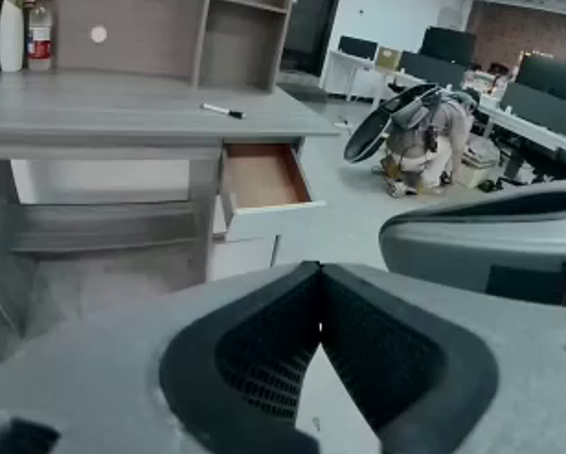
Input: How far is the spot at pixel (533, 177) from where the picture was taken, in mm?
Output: 2167 millimetres.
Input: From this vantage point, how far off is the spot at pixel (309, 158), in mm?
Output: 2119 millimetres.
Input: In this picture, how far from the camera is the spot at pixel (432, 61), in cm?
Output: 209.3 centimetres.
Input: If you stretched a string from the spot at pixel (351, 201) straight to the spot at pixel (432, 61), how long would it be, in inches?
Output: 68.8 inches.
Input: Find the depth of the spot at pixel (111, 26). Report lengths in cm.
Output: 62.3 centimetres.
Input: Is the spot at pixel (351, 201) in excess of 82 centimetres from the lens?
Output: Yes.
